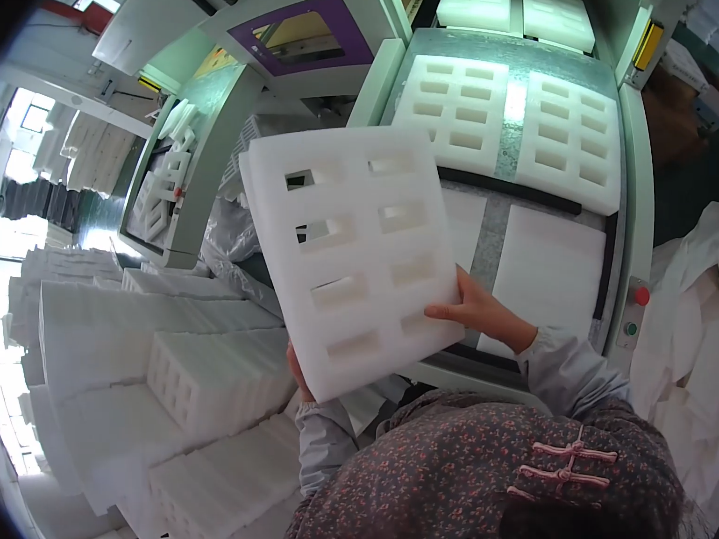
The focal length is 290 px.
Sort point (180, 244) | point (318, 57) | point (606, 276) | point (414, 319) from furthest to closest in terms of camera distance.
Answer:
1. point (180, 244)
2. point (318, 57)
3. point (606, 276)
4. point (414, 319)

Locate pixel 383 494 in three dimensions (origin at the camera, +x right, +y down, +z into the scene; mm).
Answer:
(15, 186, 184)

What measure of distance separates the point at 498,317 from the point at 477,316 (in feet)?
0.097

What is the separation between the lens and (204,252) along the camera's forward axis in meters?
1.952

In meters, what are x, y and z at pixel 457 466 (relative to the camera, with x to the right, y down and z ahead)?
(0.082, 0.170, 0.195)

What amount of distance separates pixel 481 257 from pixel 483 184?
0.537 ft

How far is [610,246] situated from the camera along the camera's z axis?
0.433m

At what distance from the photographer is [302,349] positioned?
326 mm

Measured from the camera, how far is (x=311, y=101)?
4.173ft

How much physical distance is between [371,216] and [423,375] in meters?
0.344

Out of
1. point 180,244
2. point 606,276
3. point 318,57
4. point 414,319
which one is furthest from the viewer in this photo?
point 180,244

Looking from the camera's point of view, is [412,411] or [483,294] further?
[412,411]

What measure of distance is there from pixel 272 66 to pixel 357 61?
1.380 feet

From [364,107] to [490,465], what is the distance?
0.777m

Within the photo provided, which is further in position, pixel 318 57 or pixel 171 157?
pixel 171 157

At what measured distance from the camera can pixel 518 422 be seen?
0.680 ft

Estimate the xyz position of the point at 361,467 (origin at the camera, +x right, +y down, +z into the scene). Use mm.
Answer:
(-2, 192, 232)

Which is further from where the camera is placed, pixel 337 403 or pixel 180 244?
pixel 180 244

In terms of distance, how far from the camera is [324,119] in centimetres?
142.2

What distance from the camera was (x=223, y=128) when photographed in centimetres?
95.7

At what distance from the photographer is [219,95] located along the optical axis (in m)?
1.019

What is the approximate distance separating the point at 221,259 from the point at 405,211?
1.789 metres

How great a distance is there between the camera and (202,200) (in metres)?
0.985
